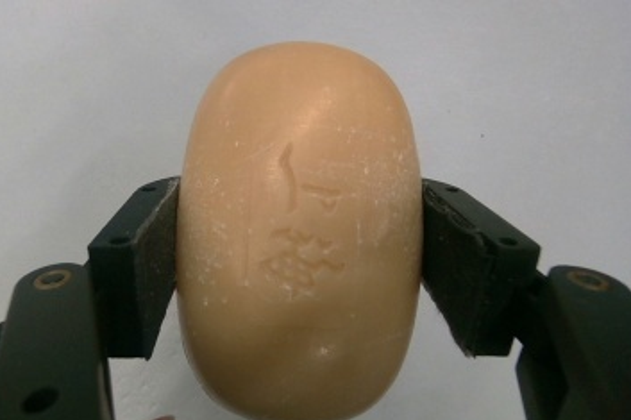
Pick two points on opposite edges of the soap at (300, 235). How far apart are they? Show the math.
Physical span ~ 5.4 cm
Endpoints: (177, 235), (420, 235)
Apparent span = 420 - 177 = 243 px
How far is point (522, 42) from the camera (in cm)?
19.5
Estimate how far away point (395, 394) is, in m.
0.165
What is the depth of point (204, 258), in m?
0.079
